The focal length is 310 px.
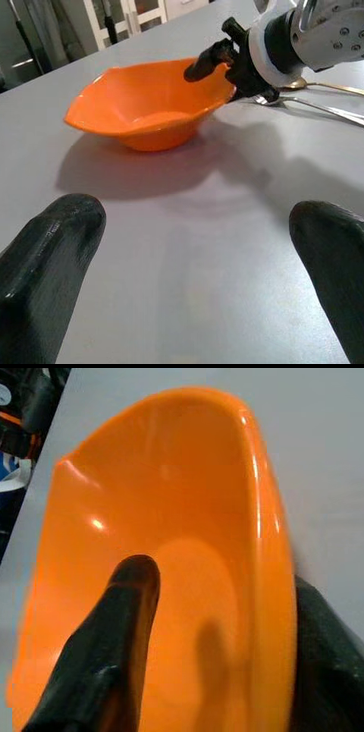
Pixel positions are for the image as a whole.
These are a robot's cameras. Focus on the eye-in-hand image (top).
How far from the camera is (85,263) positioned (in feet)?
0.292

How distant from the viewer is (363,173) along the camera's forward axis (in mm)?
252

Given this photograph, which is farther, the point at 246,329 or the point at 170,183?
the point at 170,183

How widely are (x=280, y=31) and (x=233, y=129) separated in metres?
0.109

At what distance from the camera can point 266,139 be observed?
309 mm

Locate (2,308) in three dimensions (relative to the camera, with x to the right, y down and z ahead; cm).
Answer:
(-3.2, 2.3, 5.3)

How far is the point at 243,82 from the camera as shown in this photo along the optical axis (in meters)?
0.287

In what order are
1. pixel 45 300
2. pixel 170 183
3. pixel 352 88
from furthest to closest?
pixel 352 88
pixel 170 183
pixel 45 300

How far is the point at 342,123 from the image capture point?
1.013ft

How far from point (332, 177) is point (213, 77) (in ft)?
0.586

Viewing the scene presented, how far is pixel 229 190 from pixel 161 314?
0.119 meters

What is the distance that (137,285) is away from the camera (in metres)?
0.197

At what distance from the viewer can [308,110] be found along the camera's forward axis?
0.336 m

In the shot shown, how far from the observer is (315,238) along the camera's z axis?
0.089 meters

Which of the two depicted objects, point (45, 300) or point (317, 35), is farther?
point (317, 35)

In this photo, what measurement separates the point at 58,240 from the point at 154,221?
6.94 inches

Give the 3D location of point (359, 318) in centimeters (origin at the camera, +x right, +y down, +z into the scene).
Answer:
(3.9, 3.0, 6.8)

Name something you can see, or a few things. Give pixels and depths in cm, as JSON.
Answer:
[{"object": "gold-toned utensil", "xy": [349, 90], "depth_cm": 36.2}, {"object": "spoon", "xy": [338, 113], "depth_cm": 32.2}]
